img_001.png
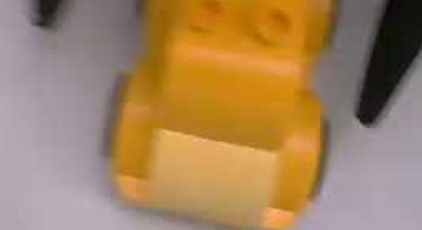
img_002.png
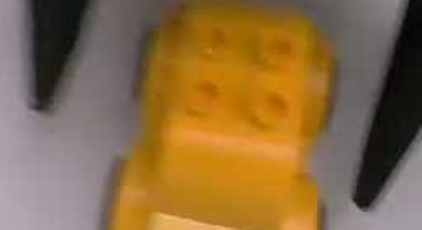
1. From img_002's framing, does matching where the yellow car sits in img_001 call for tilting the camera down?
yes
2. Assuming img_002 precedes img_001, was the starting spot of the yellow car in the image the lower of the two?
yes
